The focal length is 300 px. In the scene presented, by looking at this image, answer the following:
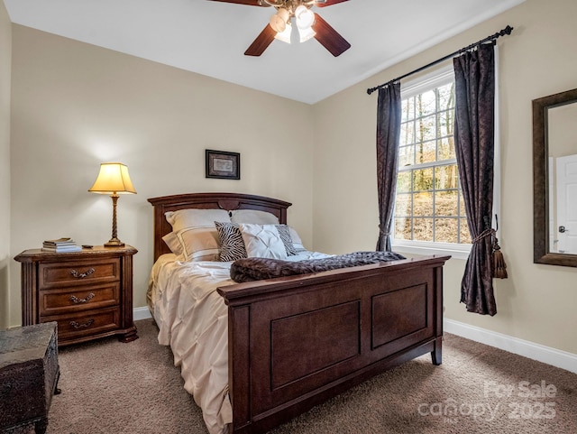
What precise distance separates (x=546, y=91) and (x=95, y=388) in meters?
3.63

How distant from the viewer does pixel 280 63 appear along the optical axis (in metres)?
3.21

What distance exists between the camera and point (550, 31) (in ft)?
7.09

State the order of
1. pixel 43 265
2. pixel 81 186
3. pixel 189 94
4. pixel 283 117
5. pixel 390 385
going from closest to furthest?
1. pixel 390 385
2. pixel 43 265
3. pixel 81 186
4. pixel 189 94
5. pixel 283 117

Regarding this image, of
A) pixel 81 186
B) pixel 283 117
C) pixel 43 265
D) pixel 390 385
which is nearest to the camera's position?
pixel 390 385

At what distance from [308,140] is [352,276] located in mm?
3046

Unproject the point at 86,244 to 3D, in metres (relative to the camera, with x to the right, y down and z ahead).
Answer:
(-1.87, 0.26, 2.79)

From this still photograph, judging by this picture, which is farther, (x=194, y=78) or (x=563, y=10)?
(x=194, y=78)

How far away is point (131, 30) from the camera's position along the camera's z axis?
2.64 m

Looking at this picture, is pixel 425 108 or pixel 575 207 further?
pixel 425 108

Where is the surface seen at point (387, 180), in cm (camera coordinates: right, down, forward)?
(104, -39, 317)

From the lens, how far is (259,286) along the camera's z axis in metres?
1.30

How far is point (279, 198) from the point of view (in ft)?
13.3

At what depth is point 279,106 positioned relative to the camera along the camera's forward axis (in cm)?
405

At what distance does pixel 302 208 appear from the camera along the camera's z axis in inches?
168

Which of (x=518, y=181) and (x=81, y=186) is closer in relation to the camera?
(x=518, y=181)

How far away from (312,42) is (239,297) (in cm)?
256

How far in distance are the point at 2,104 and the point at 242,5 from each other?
199 centimetres

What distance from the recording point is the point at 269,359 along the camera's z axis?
1369 mm

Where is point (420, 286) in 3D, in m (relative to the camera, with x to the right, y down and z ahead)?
(0.91, 0.48, 2.08)

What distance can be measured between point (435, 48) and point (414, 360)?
9.04 feet

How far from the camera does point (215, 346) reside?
1.46m

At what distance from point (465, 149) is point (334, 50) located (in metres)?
1.33
